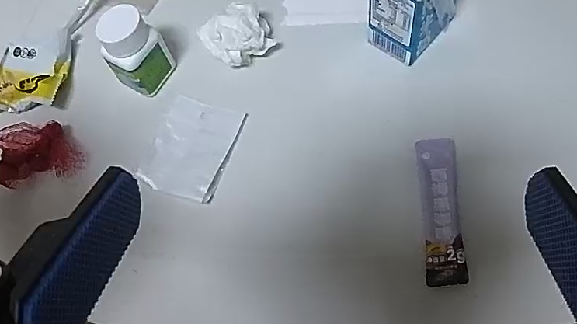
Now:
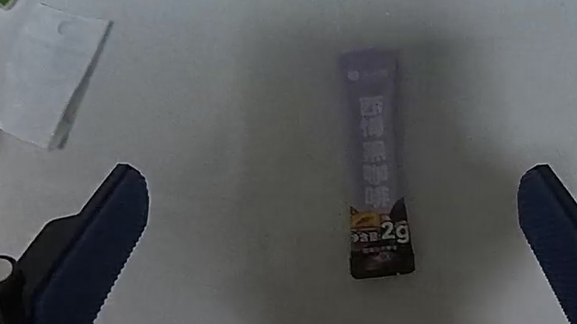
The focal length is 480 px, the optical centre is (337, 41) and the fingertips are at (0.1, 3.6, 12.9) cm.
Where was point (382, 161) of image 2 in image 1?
[447, 211]
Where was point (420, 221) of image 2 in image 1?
[473, 250]
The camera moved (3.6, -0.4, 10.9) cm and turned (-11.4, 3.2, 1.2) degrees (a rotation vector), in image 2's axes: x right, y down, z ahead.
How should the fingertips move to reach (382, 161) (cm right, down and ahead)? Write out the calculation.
Match in image 1: (447, 211)
Lens distortion: too large to triangulate
Depth by eye ≈ 20.7 cm
Right of the camera = (x − centre x) × depth ÷ focal length = (382 − 337) × 20.7 ÷ 480 = 1.9 cm
Down from the camera = (y − centre y) × depth ÷ focal length = (161 − 41) × 20.7 ÷ 480 = 5.2 cm
From the fingertips = (right, down, depth) − fingertips = (1.9, 5.2, 20.7) − (0.1, 3.6, 12.9) = (1.8, 1.6, 7.8) cm
Would closing now pinch that exact spot? no
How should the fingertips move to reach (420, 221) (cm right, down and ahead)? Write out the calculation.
Match in image 1: (473, 250)
Lens distortion: too large to triangulate
Depth by eye ≈ 19.8 cm
Right of the camera ≈ 3.6 cm
Down from the camera ≈ 7.9 cm
From the fingertips = (right, down, depth) − fingertips = (3.6, 7.9, 19.8) − (0.1, 3.6, 12.9) = (3.5, 4.3, 6.9) cm
Would closing now pinch that exact spot? no
